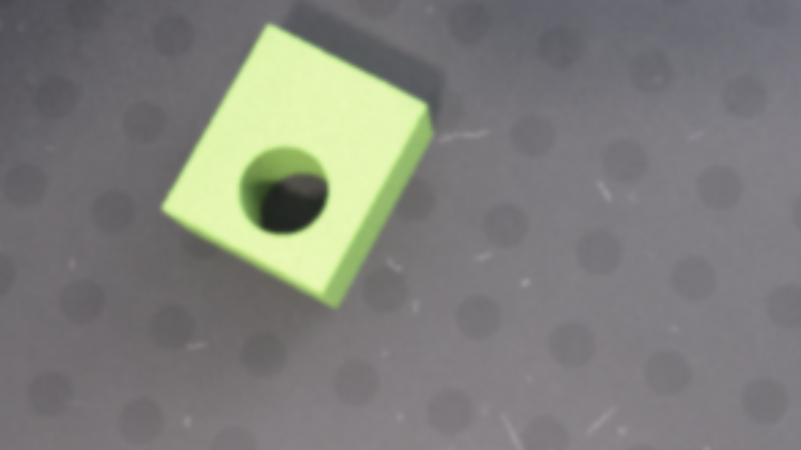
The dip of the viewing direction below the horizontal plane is 76 degrees.
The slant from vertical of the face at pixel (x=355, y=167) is 90 degrees.
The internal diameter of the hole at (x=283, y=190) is 0.027 m.
